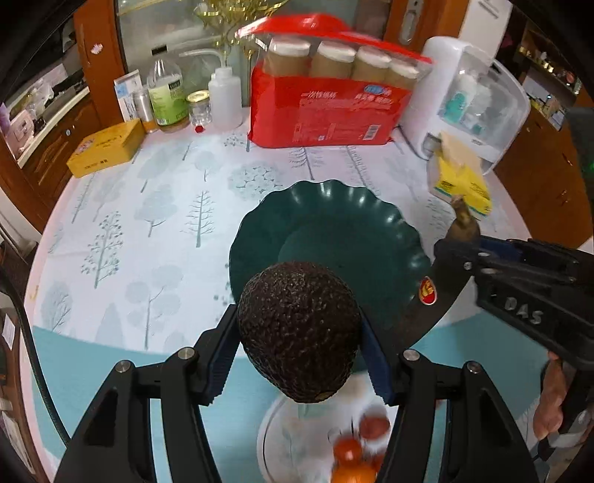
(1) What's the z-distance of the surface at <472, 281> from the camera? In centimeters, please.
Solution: Approximately 28.0 cm.
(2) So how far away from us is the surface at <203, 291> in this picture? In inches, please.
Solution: 9.5 in or so.
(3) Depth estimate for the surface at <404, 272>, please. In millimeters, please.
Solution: Roughly 264 mm.
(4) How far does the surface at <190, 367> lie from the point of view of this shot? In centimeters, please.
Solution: 6.6 cm from the camera.
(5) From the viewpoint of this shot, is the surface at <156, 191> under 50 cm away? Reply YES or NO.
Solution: YES
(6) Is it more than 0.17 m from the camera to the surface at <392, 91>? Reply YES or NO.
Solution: YES
